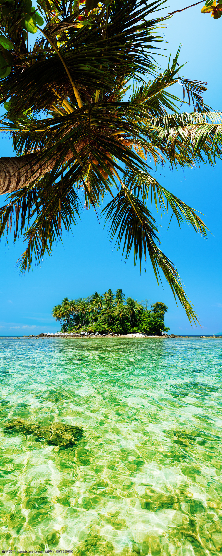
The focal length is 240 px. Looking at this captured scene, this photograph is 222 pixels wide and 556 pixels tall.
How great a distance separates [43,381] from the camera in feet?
15.8

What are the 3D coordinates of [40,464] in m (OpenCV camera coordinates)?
(-0.58, 1.54, 2.01)

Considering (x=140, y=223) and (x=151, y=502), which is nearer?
(x=151, y=502)

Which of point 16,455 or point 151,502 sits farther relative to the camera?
point 16,455

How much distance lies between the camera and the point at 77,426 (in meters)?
2.69

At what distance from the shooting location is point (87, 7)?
172cm

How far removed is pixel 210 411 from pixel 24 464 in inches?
92.7

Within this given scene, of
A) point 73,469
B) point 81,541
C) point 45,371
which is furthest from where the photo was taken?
point 45,371

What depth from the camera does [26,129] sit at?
3.34 metres

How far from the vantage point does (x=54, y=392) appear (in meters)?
3.96

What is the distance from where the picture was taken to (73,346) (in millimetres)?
14539

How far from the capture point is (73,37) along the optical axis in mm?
2127

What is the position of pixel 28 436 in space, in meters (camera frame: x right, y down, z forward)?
(-0.84, 1.60, 2.46)

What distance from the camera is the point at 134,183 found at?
4.75m

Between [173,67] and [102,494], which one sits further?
[173,67]

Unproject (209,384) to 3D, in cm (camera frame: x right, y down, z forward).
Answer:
(191, 205, 470)

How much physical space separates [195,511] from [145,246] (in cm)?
316

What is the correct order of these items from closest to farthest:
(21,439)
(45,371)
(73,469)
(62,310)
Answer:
(73,469)
(21,439)
(45,371)
(62,310)

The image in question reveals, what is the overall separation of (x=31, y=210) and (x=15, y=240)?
0.60m

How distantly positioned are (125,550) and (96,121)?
3457mm

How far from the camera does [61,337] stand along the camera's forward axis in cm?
4503

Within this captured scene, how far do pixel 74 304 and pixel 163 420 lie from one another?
50.3 metres

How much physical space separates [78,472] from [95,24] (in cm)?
370
